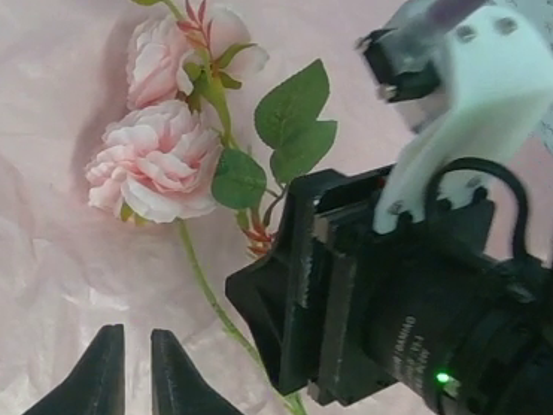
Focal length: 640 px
### What's the range from the camera to the point at [11, 105] in cm?
31.8 cm

### What's the range from the camera to the point at [304, 330] in cm?
26.2 cm

### What's the range from the camera to the point at [14, 93] in cm?
32.0 cm

### What's the range from the camera to the point at [112, 393] in cm?
10.9 cm

### What's the range from the camera to the point at [84, 318] in cm?
30.4 cm

### What's the range from the camera to the point at [456, 30] in cm?
21.2 cm

